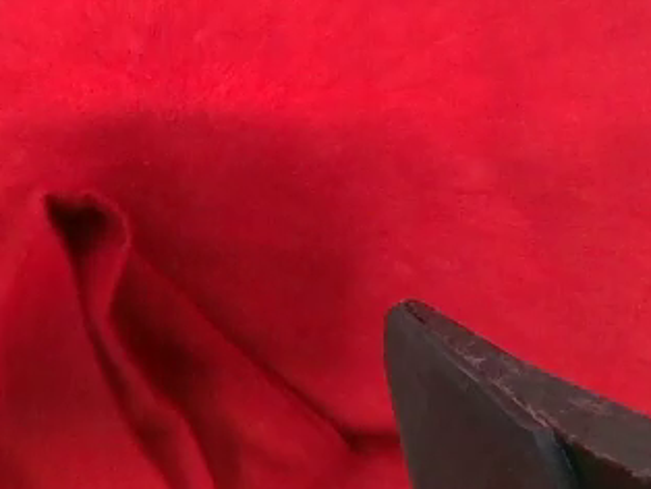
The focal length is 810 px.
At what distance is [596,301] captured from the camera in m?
0.162

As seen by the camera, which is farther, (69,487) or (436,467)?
(69,487)

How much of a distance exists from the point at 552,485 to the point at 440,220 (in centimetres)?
8.0

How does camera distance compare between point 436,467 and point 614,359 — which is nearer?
point 436,467

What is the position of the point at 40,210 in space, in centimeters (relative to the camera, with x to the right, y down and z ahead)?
(-5.7, -0.7, 15.5)

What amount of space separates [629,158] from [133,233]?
0.306 ft

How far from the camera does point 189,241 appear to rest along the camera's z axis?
161mm

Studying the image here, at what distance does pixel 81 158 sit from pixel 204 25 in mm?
35

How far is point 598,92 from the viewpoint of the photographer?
0.152 meters

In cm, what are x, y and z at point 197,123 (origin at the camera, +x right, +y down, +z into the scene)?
(-2.4, -2.3, 15.2)

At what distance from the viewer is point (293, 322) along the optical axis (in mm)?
164

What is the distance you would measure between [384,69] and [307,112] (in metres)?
0.016

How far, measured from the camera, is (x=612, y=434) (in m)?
0.088

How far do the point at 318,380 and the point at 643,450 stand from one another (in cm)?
9.1

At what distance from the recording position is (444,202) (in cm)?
15.8

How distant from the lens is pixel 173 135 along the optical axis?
6.03 inches

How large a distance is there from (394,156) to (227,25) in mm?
40

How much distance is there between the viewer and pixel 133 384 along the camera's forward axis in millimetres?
160

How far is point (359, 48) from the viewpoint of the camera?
0.150 metres

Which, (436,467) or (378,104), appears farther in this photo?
(378,104)

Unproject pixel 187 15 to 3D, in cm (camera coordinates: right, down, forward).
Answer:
(-2.6, -4.3, 14.8)
